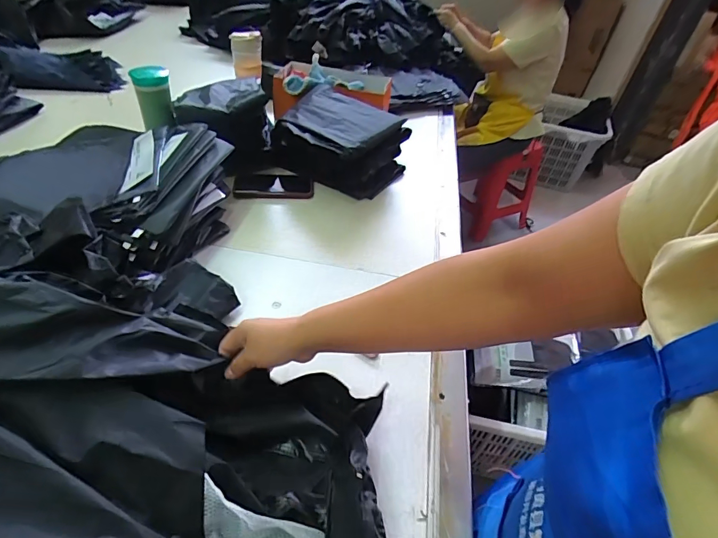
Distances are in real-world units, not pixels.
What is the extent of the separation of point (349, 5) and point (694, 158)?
1.891 m

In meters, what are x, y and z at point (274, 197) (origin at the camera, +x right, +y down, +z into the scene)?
(-0.183, -0.152, 0.889)

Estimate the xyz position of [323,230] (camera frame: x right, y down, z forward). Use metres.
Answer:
(-0.073, -0.077, 0.838)

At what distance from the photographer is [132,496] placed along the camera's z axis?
0.386m

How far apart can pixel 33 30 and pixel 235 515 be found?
5.813ft

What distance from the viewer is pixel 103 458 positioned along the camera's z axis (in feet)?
1.262

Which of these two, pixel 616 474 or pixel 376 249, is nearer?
pixel 616 474

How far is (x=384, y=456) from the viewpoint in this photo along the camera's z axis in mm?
499

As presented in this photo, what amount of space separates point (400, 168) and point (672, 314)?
88.2cm

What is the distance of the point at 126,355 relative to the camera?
1.450 ft

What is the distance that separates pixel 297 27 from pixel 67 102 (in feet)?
2.774

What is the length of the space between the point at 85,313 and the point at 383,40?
5.385ft

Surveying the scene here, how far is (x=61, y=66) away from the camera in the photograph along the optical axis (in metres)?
1.184

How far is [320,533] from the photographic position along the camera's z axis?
40.4 cm

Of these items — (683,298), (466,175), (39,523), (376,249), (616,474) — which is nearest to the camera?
(616,474)

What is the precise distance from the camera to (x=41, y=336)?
0.414 m

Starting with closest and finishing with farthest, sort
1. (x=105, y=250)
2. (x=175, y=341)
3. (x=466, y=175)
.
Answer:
(x=175, y=341) → (x=105, y=250) → (x=466, y=175)

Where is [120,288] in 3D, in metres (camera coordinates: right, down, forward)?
(-0.316, 0.026, 0.535)

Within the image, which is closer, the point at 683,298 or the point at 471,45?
the point at 683,298

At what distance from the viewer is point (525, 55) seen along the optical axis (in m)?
2.026

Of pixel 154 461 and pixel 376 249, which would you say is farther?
pixel 376 249

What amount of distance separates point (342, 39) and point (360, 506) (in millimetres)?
1674

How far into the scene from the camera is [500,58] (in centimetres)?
205.2
